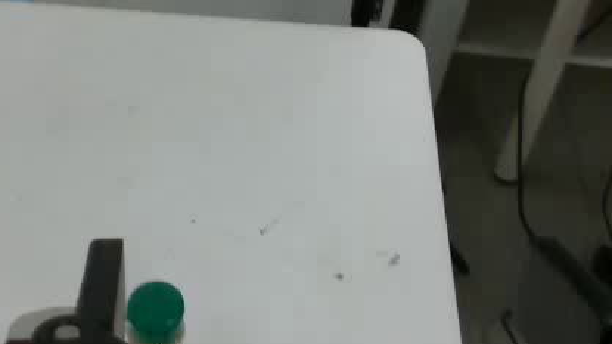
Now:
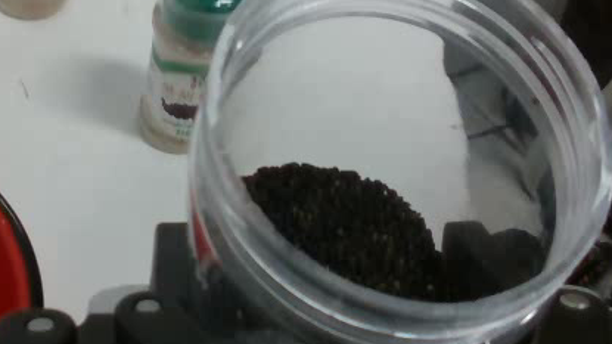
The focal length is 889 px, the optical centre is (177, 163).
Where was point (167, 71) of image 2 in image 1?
out of view
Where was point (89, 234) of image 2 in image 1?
out of view
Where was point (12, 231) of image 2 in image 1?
out of view
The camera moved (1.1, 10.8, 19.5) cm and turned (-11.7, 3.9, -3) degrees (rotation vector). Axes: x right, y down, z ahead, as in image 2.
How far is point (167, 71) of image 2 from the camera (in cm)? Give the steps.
In image 1: out of view, so can't triangulate
Depth by eye ≈ 36.5 cm
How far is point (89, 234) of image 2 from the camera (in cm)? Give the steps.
In image 1: out of view, so can't triangulate
Depth by eye ≈ 38.8 cm
